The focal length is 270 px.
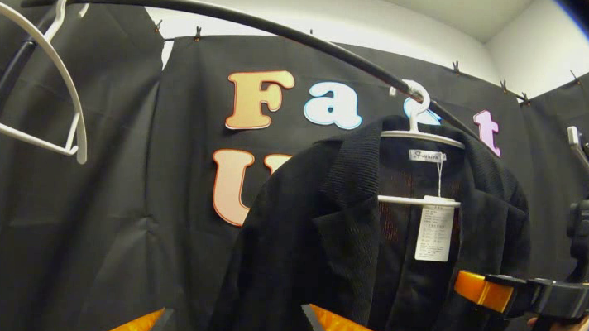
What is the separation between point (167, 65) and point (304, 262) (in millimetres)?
1217

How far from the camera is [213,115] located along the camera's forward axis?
1025mm

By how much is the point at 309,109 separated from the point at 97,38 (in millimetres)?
822

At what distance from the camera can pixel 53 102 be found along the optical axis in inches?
18.19

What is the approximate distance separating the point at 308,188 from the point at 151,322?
25.5cm

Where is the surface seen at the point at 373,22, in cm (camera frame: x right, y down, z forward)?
(52.2, -96.6, 132.3)

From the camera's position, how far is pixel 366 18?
1.347m

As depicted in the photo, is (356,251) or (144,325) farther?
(356,251)

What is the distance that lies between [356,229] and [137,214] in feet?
3.059

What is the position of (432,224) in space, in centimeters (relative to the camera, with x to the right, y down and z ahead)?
(18.6, 8.0, 30.8)

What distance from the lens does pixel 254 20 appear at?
249 millimetres

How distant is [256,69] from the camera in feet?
3.530

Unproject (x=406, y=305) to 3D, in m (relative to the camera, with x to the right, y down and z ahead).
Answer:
(0.167, 0.206, 0.293)

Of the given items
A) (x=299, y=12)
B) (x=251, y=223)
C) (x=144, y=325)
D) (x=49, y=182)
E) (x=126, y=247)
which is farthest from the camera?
(x=299, y=12)

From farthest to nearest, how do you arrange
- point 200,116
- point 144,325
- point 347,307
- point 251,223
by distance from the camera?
point 200,116, point 251,223, point 347,307, point 144,325

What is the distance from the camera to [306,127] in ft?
3.192

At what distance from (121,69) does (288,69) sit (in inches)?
26.38

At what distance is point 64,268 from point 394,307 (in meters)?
0.853

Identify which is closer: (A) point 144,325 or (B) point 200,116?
(A) point 144,325

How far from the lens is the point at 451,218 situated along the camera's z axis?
302mm

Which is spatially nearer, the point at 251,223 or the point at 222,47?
the point at 251,223

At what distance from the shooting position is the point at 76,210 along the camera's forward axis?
58.4cm

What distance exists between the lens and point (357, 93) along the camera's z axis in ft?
3.265
